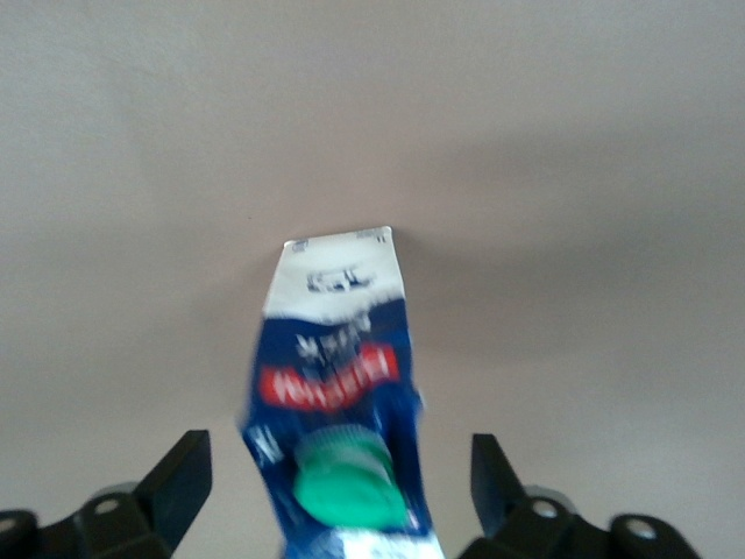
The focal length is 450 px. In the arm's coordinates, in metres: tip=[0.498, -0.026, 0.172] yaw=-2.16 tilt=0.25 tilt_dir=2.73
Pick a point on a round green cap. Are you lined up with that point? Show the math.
Round green cap: at (345, 486)
Spot straight below the gripper: (345, 445)
Error right in the image ≈ 0.000 m
Error up in the image ≈ 0.000 m
Image right, in the arm's axes = (cos(yaw), sin(yaw)) = (cos(-2.16), sin(-2.16)) = (-0.556, -0.831)
Image up, in the arm's axes = (-sin(yaw), cos(yaw)) = (0.831, -0.556)
Move = error right · image right + error up · image up = 0.000 · (-0.556, -0.831) + 0.000 · (0.831, -0.556) = (0.000, 0.000) m
Goal = tip + move = (0.498, -0.026) + (0.000, 0.000) = (0.498, -0.026) m
Length of the move = √(0.000² + 0.000²) = 0.000 m
Lined up (within 0.02 m)? 0.000 < 0.02, so yes
